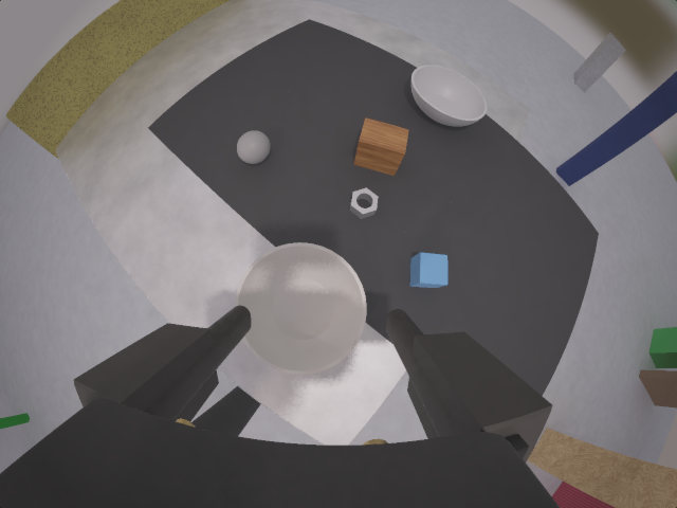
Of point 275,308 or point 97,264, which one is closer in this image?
point 275,308

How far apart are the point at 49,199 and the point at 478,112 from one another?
205.6 cm

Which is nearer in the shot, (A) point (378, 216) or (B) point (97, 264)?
(A) point (378, 216)

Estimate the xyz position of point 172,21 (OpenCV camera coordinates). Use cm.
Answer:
(-35.4, -49.6, 32.1)

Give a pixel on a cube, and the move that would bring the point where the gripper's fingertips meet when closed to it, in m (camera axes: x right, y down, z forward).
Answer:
(428,270), offset (0.094, -0.026, 0.076)

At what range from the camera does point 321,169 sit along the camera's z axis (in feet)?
0.91

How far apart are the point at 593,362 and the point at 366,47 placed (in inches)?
67.38

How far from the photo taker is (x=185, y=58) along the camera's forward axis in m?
0.32

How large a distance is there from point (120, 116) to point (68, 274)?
114.2 centimetres

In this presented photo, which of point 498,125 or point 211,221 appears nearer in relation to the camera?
point 211,221

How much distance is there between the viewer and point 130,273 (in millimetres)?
237

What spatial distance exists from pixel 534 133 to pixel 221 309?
1.75 m

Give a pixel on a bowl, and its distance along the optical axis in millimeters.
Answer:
[302,308], 238 millimeters

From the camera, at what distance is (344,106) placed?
301 millimetres

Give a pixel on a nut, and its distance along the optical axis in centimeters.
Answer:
(367, 197), 26.5 centimeters

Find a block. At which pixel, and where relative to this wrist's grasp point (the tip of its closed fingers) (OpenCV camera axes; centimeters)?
[381,146], offset (5.4, -14.4, 8.5)

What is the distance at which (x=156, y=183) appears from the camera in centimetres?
26.3

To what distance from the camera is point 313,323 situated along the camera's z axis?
0.773 feet

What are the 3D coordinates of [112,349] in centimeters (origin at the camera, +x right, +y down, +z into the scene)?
(-93.8, 39.8, 75.4)

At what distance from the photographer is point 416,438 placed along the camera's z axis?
76.5cm

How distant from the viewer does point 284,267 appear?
0.773 ft

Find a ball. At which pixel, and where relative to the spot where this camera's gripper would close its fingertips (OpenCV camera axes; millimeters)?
(253, 147), offset (-74, -148, 90)
